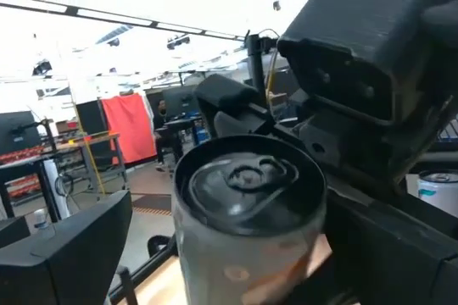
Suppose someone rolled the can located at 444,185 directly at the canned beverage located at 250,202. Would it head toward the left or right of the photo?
left
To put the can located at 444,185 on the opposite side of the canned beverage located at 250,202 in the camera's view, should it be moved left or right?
left
